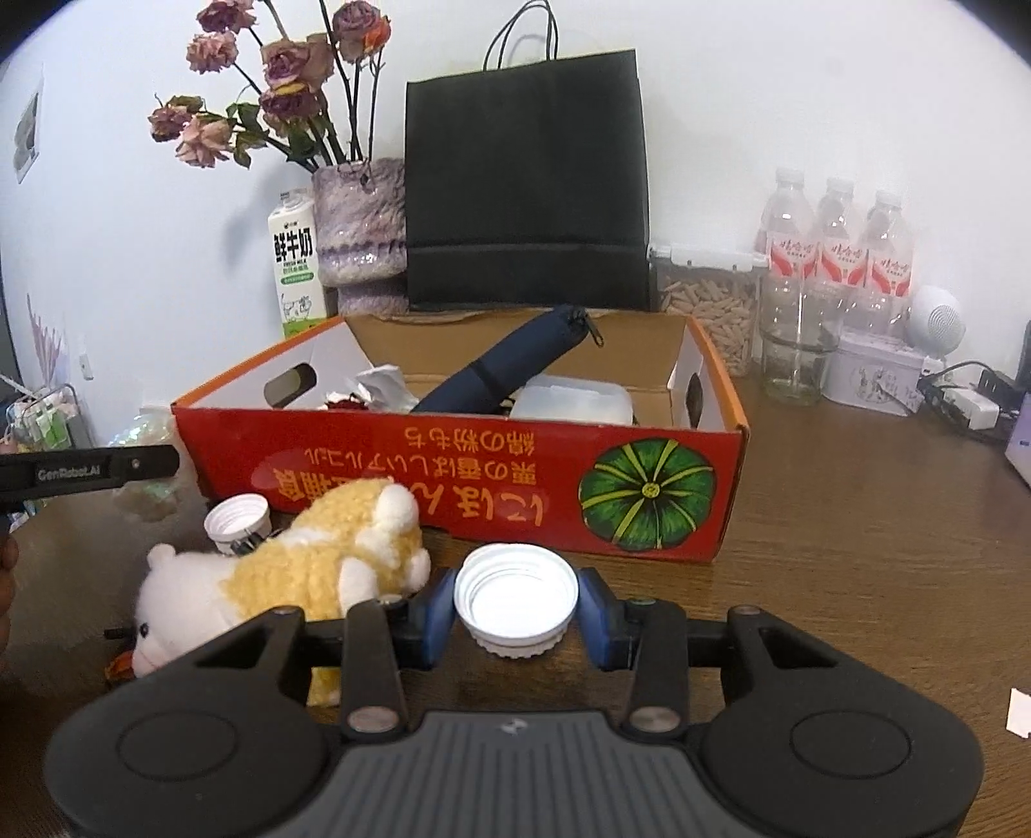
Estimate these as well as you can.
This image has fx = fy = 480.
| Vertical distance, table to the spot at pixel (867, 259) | 14 centimetres. |
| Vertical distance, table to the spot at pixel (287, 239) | 17 centimetres. |
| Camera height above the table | 15 centimetres. |
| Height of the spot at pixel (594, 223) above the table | 15 centimetres. |
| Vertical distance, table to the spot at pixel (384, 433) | 6 centimetres. |
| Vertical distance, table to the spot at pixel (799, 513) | 0 centimetres. |
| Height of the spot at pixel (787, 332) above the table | 6 centimetres. |
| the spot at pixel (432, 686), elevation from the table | 0 centimetres. |
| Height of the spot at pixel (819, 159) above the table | 25 centimetres. |
